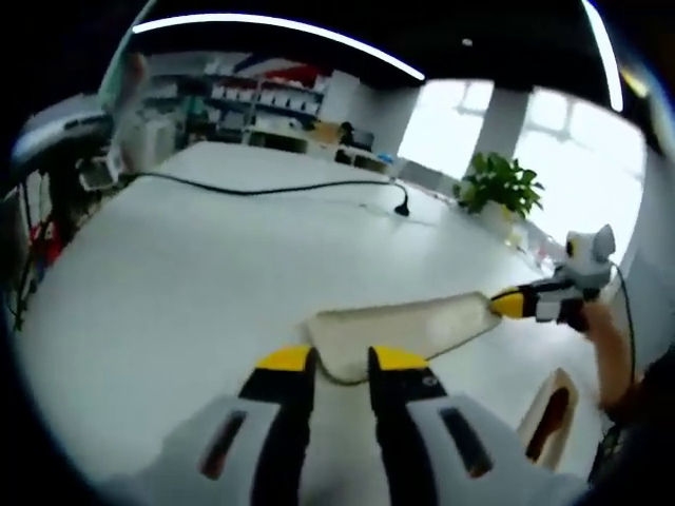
Q: What's the distance from my viewpoint to the spot at 342,146?
A: Roughly 2.76 m from the viewpoint.
Q: Please report the distance between the lens and the spot at 176,233.
A: The camera is 0.17 m from the spot at 176,233.
Q: Next, the distance between the spot at 218,82 and the spot at 428,136.
A: That's roughly 4.20 m.
Q: Of the spot at 341,79 and the spot at 428,136, which sits deeper in the scene?
A: I'd go with the spot at 341,79.
Q: Tell me which of the spot at 435,143 and the spot at 242,196 is more distant from the lens.
A: I'd go with the spot at 435,143.
